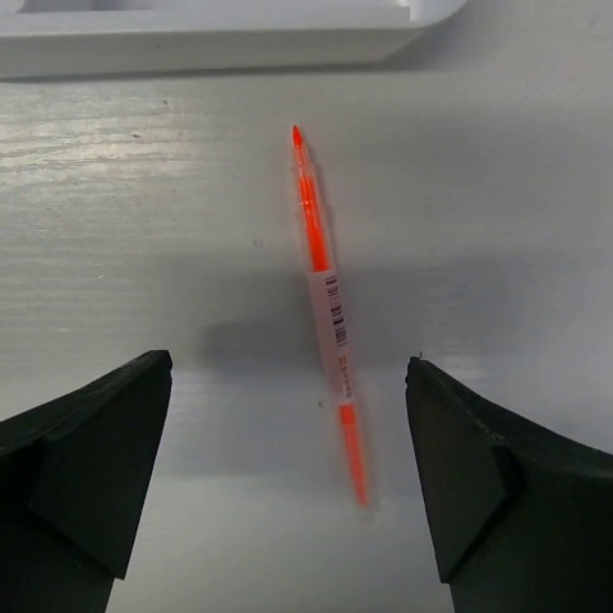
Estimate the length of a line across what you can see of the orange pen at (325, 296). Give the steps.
Physical span ≈ 14.1 cm
Edge pixels: (295, 126), (364, 506)
Span in the image = √((364 − 295)² + (506 − 126)²) = 386 px
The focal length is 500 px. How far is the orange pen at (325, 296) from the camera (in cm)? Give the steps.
Distance = focal length × physical span ÷ span in the image = 500 × 14.1 ÷ 386 = 18.3 cm
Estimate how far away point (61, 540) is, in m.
0.087
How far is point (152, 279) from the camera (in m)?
0.165
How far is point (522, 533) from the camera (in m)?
0.068
